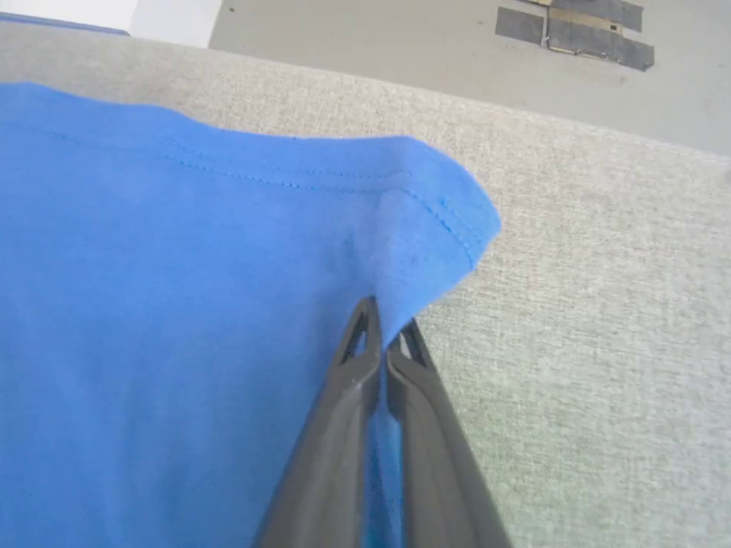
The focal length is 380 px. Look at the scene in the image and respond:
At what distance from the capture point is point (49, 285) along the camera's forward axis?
119 millimetres

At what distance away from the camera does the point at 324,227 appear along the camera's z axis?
0.422 feet

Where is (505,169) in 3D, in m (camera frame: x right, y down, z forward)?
(0.053, -0.040, 0.142)

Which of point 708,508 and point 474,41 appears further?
point 474,41

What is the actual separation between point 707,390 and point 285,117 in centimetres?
17.9

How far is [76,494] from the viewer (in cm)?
10.2

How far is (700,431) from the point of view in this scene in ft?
0.39

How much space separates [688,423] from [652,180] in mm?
91

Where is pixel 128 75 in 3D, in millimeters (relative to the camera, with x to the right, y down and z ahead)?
(-97, -81, 151)

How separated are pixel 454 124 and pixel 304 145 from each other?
60mm

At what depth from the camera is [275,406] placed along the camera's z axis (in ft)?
0.36

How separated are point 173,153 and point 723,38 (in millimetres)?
818

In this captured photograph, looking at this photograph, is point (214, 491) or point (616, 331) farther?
point (616, 331)

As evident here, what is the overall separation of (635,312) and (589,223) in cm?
3.5

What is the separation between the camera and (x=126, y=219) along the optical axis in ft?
0.42

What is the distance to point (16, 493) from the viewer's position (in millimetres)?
100

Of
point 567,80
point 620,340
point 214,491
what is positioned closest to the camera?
point 214,491

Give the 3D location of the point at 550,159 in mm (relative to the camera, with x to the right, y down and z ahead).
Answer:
(73, -45, 147)

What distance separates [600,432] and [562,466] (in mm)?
17

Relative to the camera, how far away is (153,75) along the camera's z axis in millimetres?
151

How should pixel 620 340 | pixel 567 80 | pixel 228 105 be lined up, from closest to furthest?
pixel 620 340 < pixel 228 105 < pixel 567 80

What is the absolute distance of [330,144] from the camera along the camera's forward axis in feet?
0.45

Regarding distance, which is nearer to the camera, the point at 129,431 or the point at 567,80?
the point at 129,431
